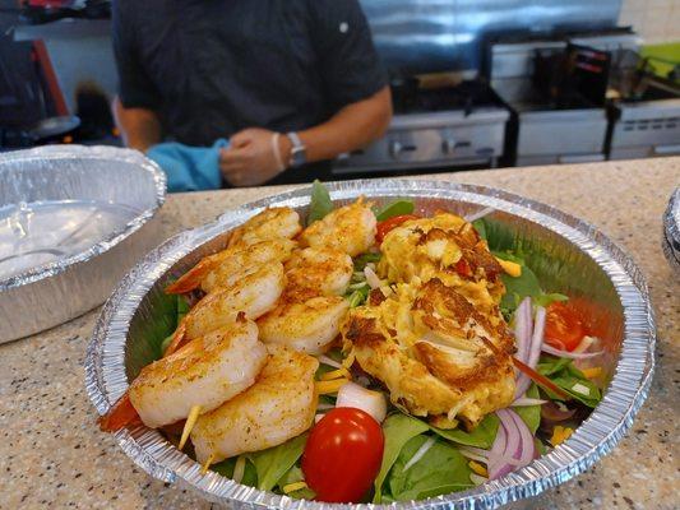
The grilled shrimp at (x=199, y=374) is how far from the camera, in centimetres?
31.8 cm
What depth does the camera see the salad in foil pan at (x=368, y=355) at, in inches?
13.5 in
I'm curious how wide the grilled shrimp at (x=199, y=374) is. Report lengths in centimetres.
2.5 cm
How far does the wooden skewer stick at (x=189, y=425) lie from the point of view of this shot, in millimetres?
320 mm
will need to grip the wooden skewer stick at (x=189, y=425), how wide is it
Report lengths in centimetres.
0.3 cm
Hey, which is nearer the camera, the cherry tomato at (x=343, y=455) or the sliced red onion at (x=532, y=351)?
the cherry tomato
